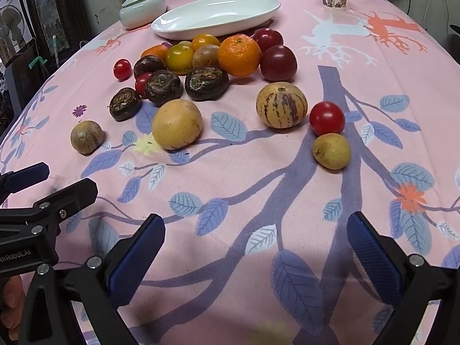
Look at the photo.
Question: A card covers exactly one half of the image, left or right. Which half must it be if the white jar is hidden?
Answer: Left

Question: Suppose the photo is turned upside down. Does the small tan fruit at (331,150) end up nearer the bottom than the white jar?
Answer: No

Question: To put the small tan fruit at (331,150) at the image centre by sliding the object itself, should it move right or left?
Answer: Left

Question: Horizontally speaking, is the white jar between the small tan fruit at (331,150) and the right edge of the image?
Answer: No

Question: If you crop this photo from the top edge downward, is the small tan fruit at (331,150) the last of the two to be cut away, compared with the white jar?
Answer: Yes

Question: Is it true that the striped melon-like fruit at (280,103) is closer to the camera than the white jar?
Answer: Yes

